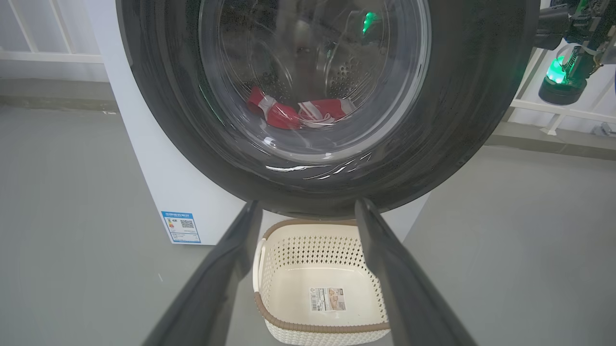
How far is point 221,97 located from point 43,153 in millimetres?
964

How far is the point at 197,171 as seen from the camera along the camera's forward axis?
451mm

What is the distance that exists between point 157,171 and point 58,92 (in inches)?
44.30

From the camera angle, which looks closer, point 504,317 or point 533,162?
point 504,317

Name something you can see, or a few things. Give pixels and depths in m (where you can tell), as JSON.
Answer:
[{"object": "door", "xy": [457, 120]}, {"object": "basket", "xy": [313, 326], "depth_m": 0.344}]

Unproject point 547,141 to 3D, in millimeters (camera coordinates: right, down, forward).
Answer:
(1329, -146, 1237)

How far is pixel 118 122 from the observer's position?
1042mm

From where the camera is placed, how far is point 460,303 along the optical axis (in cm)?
54.0

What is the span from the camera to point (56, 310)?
0.445m

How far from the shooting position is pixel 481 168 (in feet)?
3.499

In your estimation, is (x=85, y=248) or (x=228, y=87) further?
(x=85, y=248)

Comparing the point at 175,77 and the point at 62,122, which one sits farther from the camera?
the point at 62,122

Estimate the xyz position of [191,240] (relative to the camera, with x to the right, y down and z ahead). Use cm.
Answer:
(-28.1, 18.0, 57.5)

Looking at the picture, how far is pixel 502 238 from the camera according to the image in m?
0.726

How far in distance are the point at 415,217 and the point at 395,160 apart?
241mm

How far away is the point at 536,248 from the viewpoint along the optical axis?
700mm

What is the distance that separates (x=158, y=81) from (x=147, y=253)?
1.492 feet

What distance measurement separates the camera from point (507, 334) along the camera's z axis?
487 millimetres
